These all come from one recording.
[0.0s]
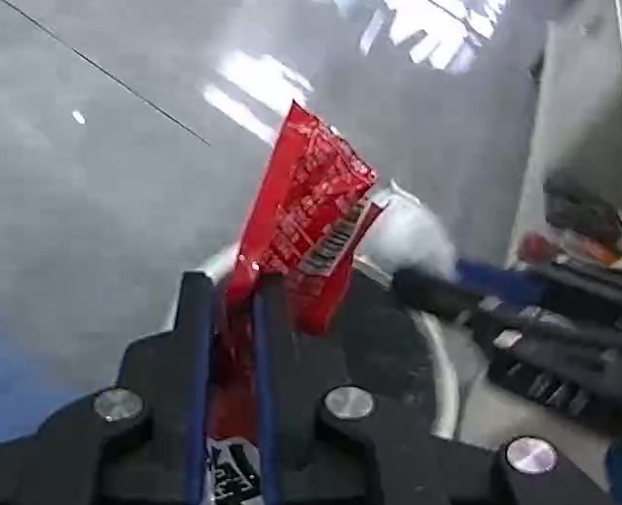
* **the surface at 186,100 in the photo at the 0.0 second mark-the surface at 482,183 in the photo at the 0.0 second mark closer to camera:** surface at 186,100 in the photo at the 0.0 second mark
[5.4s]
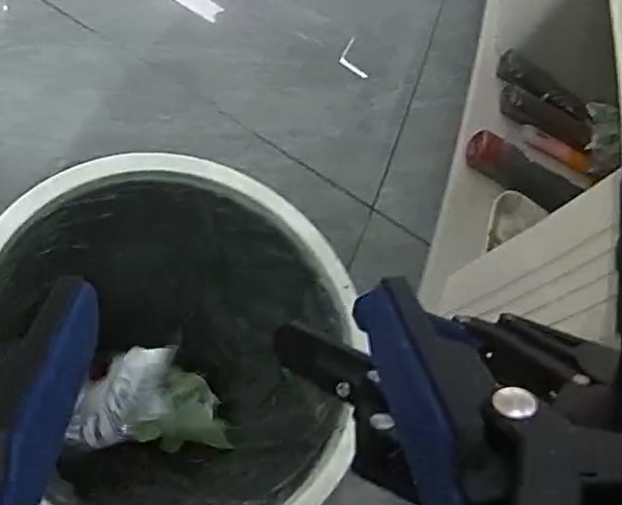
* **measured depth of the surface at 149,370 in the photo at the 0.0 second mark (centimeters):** 9.5
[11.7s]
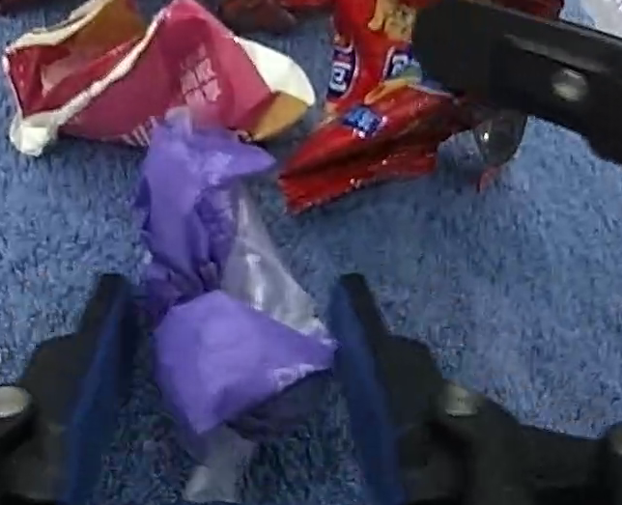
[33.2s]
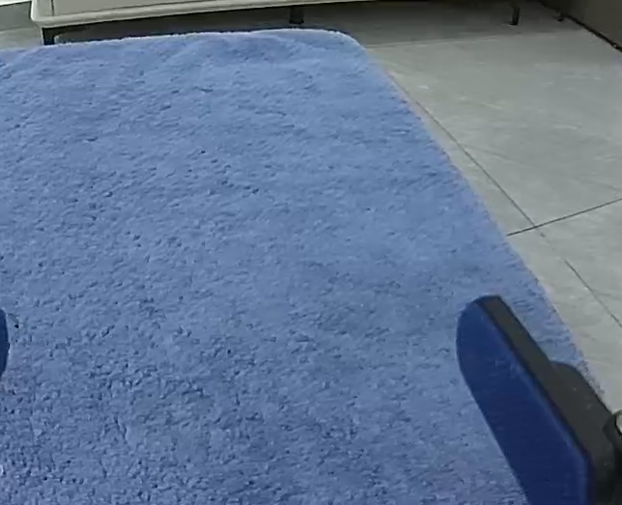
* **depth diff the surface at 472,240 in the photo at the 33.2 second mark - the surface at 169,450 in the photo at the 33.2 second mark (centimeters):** 10.6
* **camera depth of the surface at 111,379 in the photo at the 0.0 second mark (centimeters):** 63.2
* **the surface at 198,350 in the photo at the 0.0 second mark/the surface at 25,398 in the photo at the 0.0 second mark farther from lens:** surface at 25,398 in the photo at the 0.0 second mark
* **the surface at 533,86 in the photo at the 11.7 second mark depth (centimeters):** 9.3
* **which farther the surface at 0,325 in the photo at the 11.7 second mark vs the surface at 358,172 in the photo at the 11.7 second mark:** surface at 358,172 in the photo at the 11.7 second mark
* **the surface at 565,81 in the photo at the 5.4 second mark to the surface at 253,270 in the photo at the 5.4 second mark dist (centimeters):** 59.2
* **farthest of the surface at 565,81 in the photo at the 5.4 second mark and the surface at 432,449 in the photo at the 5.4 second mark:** surface at 565,81 in the photo at the 5.4 second mark
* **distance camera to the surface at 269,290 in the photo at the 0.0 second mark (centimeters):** 11.7
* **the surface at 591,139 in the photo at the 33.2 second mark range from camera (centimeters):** 135.1
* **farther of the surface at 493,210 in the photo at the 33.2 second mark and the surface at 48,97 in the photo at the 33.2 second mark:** surface at 493,210 in the photo at the 33.2 second mark
